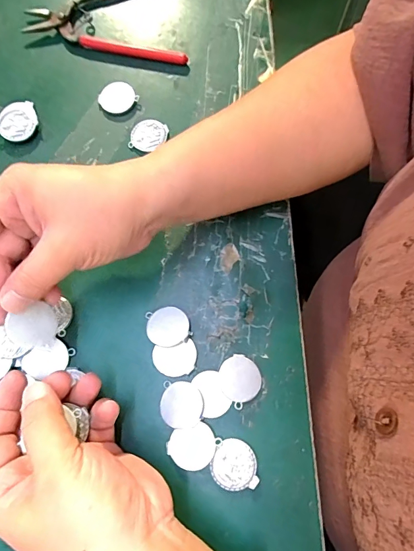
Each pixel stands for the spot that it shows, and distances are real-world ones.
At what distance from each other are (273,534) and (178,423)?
88mm

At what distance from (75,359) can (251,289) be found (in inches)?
5.26

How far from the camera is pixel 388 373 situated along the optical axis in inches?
7.58

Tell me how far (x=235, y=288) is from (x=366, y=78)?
0.16m

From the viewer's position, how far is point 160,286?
280 mm

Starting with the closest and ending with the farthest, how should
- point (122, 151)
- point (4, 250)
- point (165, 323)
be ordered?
point (4, 250), point (165, 323), point (122, 151)

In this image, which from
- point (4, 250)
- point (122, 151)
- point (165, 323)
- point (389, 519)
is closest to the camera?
point (389, 519)

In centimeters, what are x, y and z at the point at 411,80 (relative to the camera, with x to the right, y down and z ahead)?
(12.2, -11.7, 22.7)

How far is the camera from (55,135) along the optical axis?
320 millimetres

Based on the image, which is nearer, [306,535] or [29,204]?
[29,204]

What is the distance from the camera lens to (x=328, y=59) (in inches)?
9.86

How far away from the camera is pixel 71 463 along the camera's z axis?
17.4 cm

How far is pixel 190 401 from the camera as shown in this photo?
25.0 cm

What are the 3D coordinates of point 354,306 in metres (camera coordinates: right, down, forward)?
(0.092, 0.019, 0.235)

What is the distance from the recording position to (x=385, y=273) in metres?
0.21

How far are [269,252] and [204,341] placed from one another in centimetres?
8.2

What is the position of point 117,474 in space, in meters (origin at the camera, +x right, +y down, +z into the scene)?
(-0.043, 0.096, 0.182)

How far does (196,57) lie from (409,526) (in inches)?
14.20

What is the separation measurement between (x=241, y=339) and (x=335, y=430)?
97 mm

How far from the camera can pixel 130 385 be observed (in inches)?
10.25

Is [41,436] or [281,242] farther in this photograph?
[281,242]

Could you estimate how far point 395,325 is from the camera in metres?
0.19

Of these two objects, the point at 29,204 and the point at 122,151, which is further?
the point at 122,151
